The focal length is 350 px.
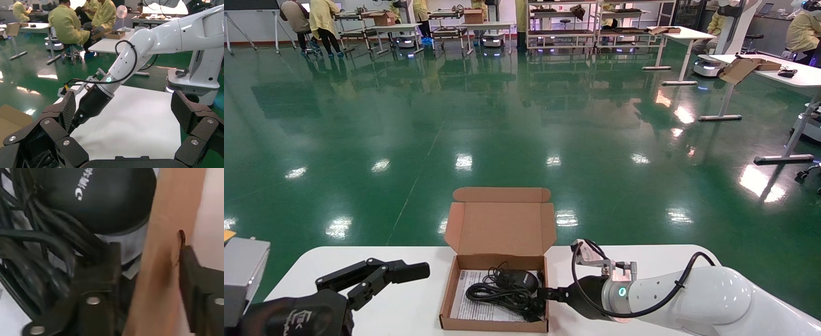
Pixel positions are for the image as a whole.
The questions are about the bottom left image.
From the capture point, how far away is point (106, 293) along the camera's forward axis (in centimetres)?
12.1

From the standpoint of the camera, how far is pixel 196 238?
18.2 centimetres

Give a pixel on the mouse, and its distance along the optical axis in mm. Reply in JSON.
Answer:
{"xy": [94, 177], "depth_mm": 182}

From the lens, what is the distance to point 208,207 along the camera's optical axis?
0.18m

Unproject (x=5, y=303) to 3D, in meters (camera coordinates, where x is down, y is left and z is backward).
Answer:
(0.035, 0.073, -0.247)

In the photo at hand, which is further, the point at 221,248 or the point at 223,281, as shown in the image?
the point at 221,248

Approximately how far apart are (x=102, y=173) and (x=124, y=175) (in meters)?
0.01

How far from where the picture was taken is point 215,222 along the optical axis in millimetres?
177

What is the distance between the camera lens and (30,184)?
0.669 feet

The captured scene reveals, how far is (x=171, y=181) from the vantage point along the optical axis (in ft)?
0.45

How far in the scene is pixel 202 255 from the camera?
7.06 inches

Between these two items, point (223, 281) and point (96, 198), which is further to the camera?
point (96, 198)

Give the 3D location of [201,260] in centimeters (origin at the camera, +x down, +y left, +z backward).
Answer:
(0.5, -4.6, -17.9)

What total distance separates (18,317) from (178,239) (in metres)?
0.13

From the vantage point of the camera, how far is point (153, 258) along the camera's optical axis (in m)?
0.14

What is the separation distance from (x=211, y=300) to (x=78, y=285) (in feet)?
0.15

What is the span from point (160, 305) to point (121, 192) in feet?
0.20
